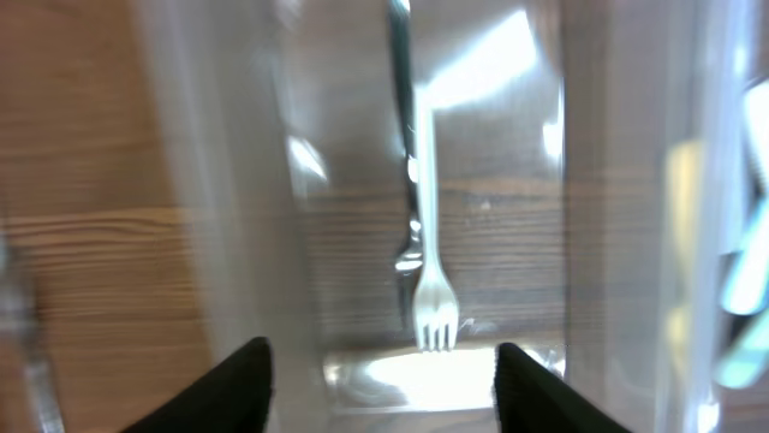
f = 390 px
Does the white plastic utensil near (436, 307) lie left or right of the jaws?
Right

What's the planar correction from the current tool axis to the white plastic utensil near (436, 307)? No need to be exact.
1 in to the right; 4 in down

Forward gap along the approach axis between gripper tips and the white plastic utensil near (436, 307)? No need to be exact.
5 in

